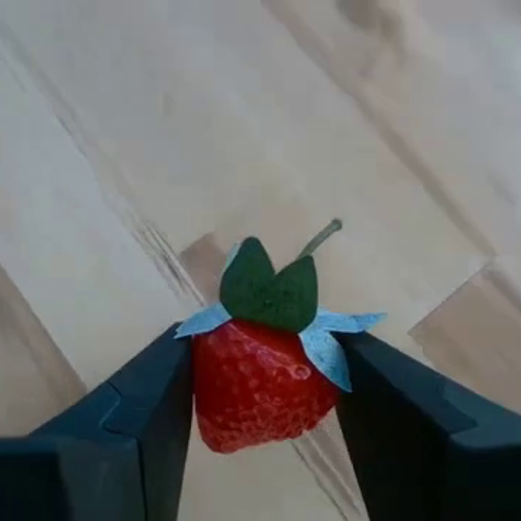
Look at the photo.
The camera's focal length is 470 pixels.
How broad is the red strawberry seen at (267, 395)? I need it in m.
0.023 m
